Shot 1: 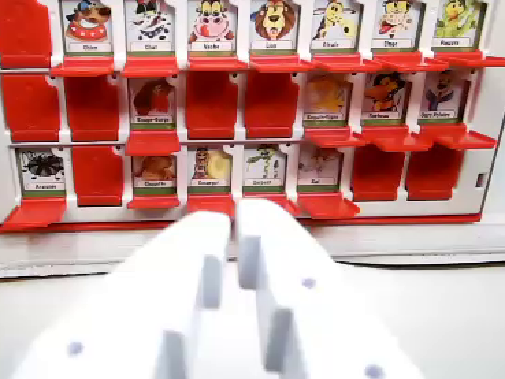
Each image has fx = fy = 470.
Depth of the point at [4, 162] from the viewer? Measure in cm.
24.7 cm.
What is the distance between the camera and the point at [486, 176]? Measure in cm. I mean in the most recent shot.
30.2 cm.
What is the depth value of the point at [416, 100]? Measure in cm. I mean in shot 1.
28.0 cm.
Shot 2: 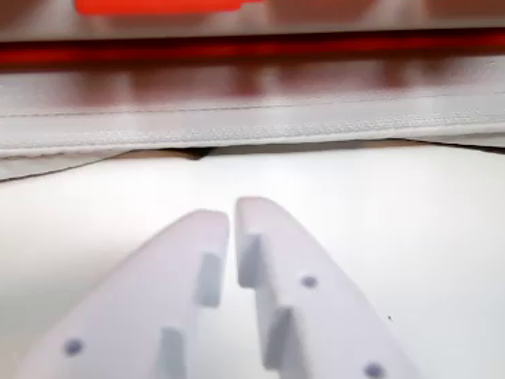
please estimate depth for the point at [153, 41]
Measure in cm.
9.7 cm.
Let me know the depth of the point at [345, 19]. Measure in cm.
10.0 cm.
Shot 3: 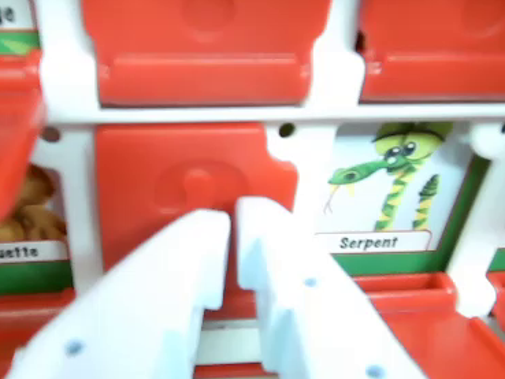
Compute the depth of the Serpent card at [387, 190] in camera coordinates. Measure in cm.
8.3 cm.
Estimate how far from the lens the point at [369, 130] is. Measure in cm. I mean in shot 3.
7.6 cm.
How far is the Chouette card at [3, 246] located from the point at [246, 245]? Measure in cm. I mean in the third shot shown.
4.3 cm.
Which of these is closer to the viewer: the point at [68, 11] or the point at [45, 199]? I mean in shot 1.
The point at [68, 11].
